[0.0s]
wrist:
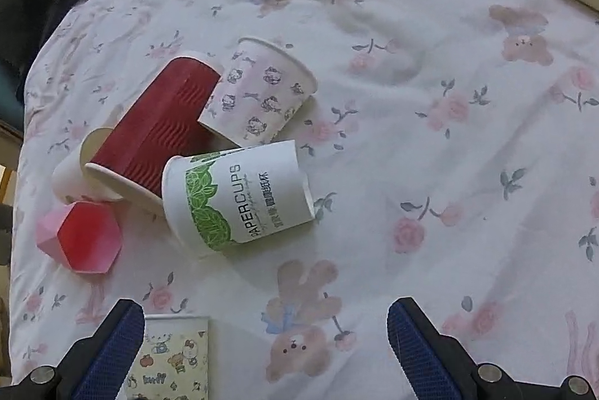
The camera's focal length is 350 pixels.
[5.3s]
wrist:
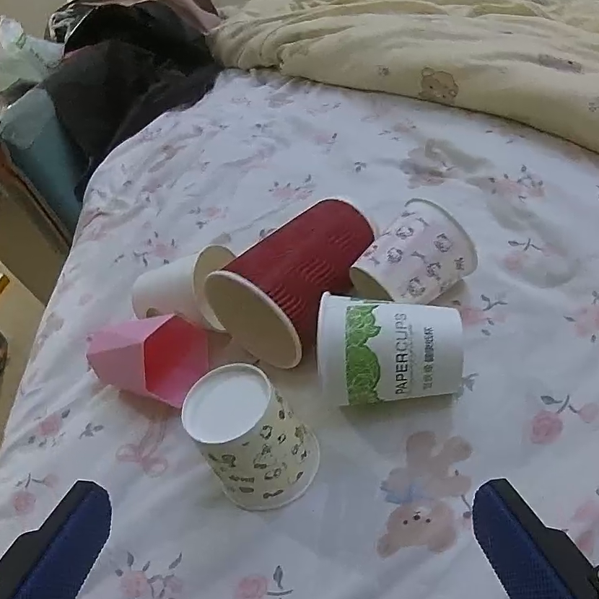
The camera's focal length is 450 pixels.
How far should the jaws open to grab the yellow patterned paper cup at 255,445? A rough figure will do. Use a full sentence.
Edge to edge, the yellow patterned paper cup at 255,445 spans 0.05 meters.

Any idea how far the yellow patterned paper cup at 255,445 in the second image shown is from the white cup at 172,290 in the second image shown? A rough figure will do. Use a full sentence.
The distance of the yellow patterned paper cup at 255,445 in the second image shown from the white cup at 172,290 in the second image shown is about 0.16 meters.

